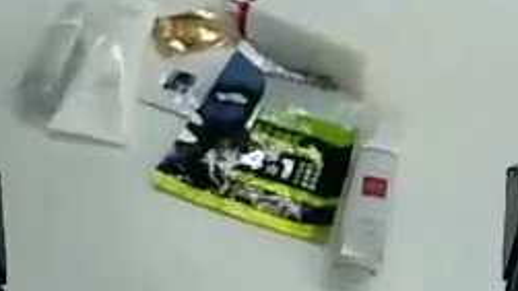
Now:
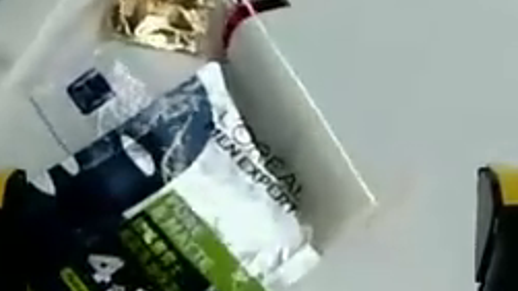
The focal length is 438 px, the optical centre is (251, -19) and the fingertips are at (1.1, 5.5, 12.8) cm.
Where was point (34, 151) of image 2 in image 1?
[165, 125]
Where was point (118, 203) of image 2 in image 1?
[238, 123]
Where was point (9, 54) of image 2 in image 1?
[118, 79]
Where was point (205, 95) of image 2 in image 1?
[247, 58]
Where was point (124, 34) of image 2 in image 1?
[176, 49]
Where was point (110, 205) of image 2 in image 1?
[234, 126]
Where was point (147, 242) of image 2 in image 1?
[269, 134]
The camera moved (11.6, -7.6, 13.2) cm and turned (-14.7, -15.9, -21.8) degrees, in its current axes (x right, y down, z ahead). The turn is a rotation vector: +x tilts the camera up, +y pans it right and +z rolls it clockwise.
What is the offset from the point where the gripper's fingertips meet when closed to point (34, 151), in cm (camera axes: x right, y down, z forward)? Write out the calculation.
In image 1: (165, 125)
Lens distortion: too large to triangulate
Estimated depth ~ 19.4 cm
Right of the camera ~ -11.2 cm
Down from the camera ~ 8.8 cm
Offset = (right, down, depth) - fingertips = (-11.2, 8.8, 19.4) - (1.1, 5.5, 12.8) = (-12.3, 3.3, 6.6) cm
Between the fingers? no
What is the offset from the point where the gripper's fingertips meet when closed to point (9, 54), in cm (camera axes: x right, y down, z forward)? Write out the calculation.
In image 1: (118, 79)
Lens distortion: too large to triangulate
Estimated depth ~ 21.0 cm
Right of the camera ~ -13.1 cm
Down from the camera ~ 4.0 cm
Offset = (right, down, depth) - fingertips = (-13.1, 4.0, 21.0) - (1.1, 5.5, 12.8) = (-14.2, -1.5, 8.2) cm
Between the fingers? no
